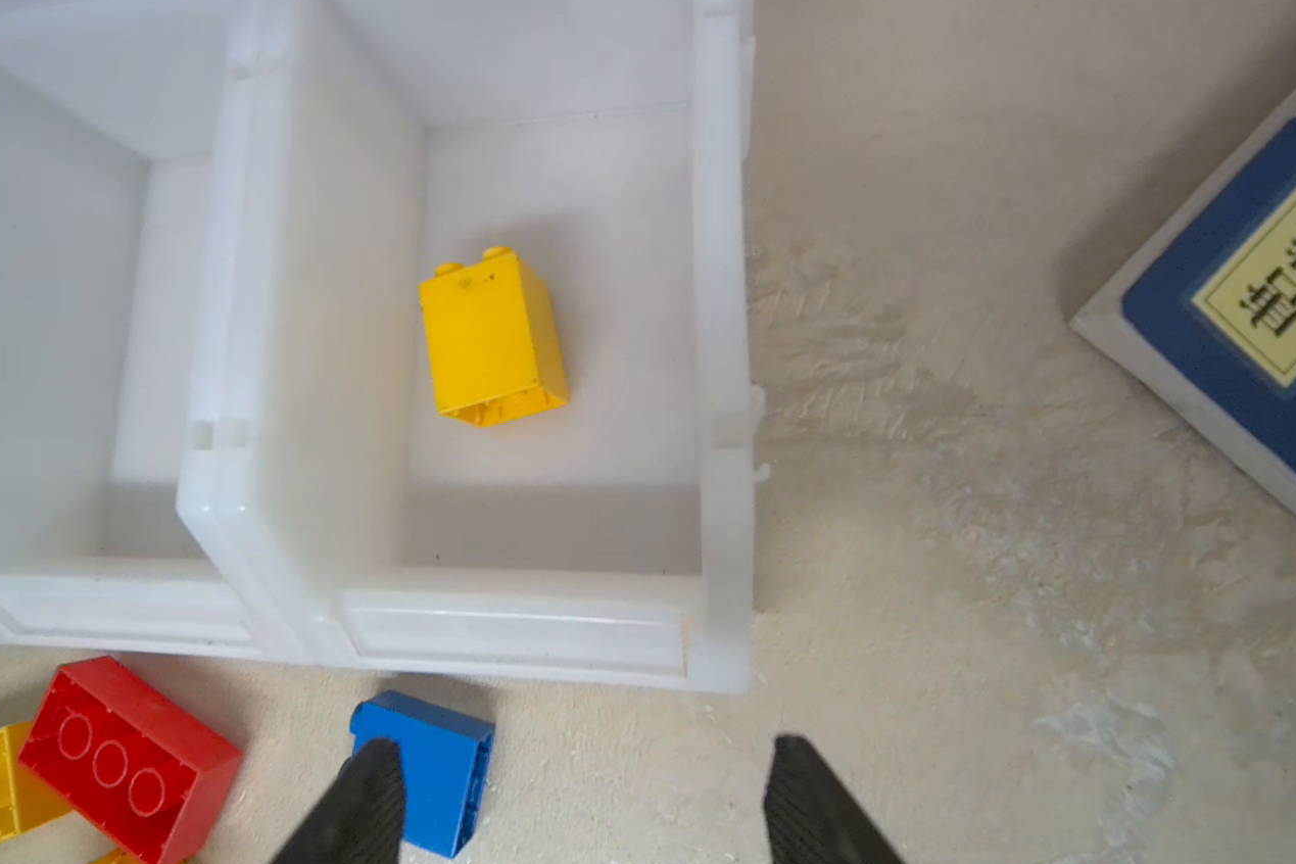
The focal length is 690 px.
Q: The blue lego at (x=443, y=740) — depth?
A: 20.4 cm.
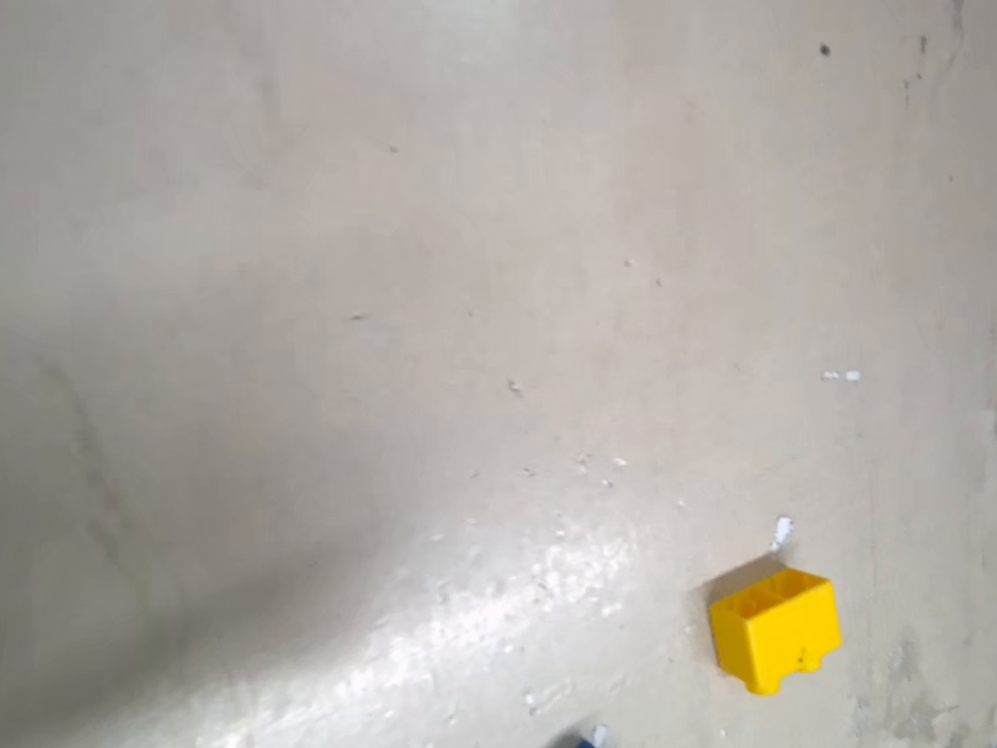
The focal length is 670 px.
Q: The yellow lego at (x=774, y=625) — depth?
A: 17.9 cm.
